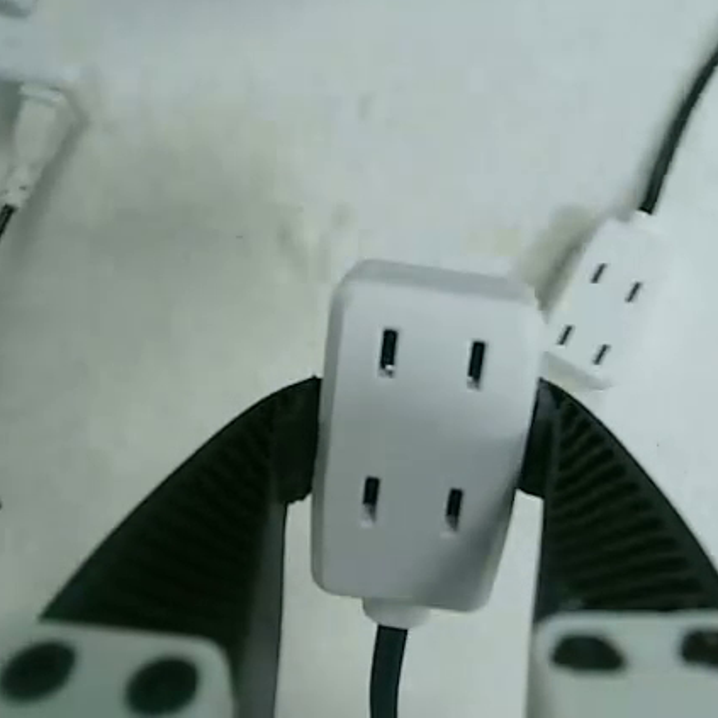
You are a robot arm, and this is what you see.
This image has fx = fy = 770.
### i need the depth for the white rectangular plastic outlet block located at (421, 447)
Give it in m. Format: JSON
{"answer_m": 0.123}

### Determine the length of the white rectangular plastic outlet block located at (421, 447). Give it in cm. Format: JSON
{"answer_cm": 5.7}

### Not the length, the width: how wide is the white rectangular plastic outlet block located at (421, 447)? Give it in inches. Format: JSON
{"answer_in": 1.3}

